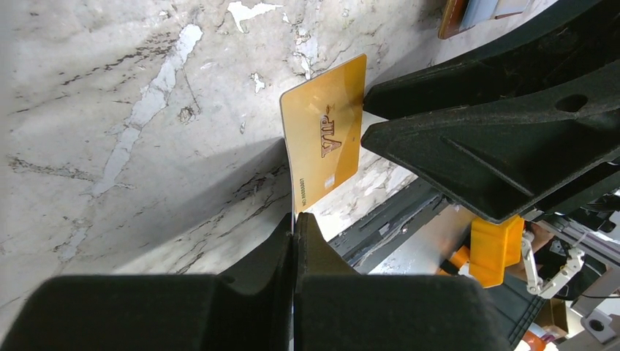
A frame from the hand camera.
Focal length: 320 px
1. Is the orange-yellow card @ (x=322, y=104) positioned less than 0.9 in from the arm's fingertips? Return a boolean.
false
